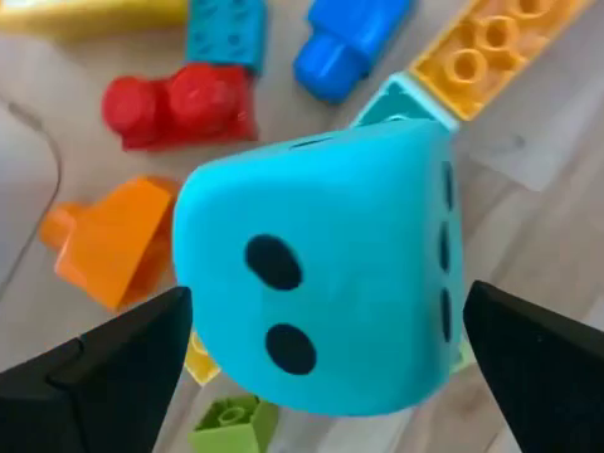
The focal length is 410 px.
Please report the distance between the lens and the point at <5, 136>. ~18.7 centimeters.
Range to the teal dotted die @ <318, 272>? ~10.7 centimeters.
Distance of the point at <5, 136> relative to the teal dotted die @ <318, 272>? ~17.4 centimeters.
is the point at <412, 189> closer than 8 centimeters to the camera No.
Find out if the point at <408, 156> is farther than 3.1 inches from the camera Yes.
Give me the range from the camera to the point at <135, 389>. ~7.5 centimeters.
